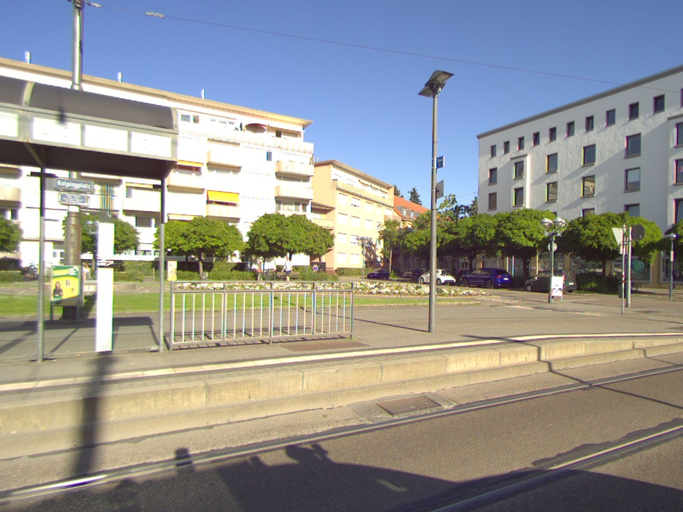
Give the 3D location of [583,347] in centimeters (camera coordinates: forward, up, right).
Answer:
(709, -148, 405)

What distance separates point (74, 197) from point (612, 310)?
662 inches

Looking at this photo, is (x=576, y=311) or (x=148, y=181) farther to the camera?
(x=576, y=311)

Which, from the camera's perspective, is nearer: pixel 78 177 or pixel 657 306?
pixel 78 177

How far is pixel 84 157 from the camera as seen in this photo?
18.9ft

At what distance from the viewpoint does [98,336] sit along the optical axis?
18.9ft

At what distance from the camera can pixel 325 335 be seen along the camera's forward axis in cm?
729

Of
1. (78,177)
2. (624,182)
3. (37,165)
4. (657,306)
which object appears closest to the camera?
(37,165)

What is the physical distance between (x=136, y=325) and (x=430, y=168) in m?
6.33

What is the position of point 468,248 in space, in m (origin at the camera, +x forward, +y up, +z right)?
(45.18, 0.75, 13.23)

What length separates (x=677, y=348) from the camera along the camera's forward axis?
7934mm

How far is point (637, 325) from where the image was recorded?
10.5 metres

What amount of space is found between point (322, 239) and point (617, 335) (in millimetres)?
31188

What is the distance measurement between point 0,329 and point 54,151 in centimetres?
453

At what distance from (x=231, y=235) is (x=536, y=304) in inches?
916

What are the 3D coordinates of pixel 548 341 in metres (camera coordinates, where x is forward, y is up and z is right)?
(6.70, -1.29, 3.25)

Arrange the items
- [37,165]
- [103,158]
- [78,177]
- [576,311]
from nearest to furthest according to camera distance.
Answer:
1. [37,165]
2. [103,158]
3. [78,177]
4. [576,311]

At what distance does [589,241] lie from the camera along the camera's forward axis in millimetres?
31777

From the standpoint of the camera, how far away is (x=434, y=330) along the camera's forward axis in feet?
25.4

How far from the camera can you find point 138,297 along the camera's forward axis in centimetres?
1506

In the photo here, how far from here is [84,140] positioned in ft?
14.8

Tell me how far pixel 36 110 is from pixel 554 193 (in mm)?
48282

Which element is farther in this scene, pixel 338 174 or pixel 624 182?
pixel 338 174
